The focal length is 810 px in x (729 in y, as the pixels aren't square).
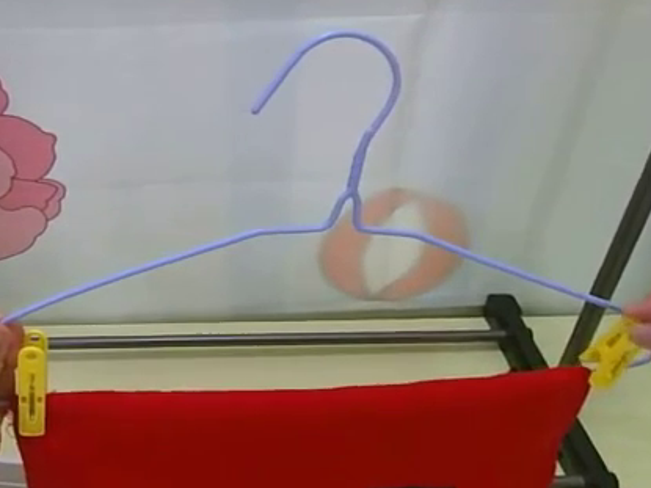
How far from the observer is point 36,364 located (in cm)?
36.0

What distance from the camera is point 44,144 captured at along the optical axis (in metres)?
0.662

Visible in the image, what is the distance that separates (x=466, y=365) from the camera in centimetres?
75.0

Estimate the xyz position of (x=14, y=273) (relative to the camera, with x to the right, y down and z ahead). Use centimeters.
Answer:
(-30.0, 3.1, 75.4)

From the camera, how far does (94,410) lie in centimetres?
39.4

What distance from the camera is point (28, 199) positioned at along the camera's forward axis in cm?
69.6

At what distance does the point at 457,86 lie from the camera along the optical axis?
2.328 ft

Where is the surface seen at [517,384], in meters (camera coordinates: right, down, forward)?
(0.105, 0.087, 0.469)

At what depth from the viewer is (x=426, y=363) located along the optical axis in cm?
74.3

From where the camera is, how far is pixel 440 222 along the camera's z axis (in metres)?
0.792

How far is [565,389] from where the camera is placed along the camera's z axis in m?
0.478
